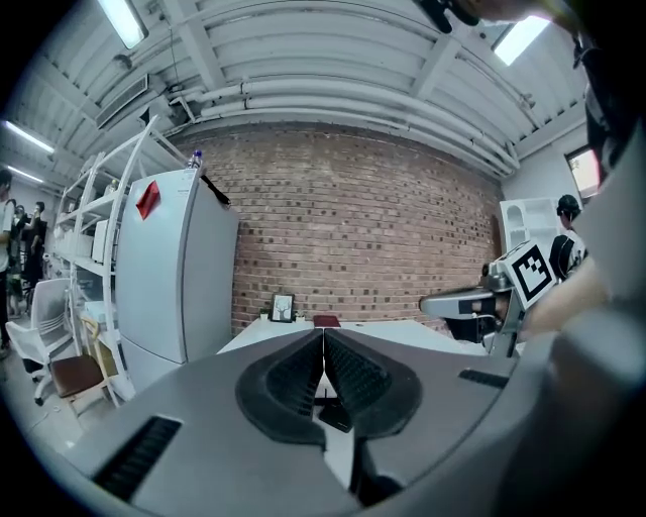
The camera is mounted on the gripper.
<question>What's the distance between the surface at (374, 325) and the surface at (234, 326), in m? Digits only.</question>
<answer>1.058</answer>
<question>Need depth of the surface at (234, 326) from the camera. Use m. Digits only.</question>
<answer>1.031</answer>
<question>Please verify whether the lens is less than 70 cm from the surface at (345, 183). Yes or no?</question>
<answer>no</answer>
